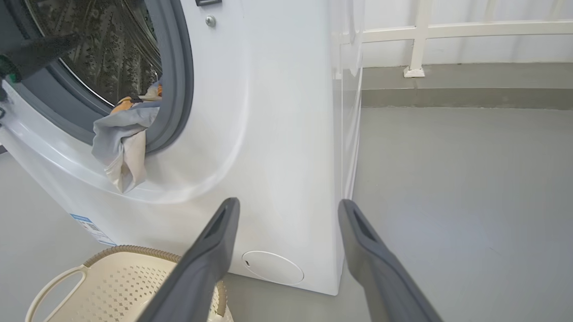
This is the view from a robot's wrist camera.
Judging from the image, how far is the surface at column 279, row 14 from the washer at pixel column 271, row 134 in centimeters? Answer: About 9.9 centimeters.
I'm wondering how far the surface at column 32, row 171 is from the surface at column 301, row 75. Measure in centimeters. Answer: About 54.7 centimeters apart.
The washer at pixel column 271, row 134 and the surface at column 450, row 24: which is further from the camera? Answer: The surface at column 450, row 24 is the farther one.
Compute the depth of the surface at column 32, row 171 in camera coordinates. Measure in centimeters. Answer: Close to 43.0 centimeters.
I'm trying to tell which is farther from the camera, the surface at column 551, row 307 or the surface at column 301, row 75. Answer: The surface at column 551, row 307, I'd say.
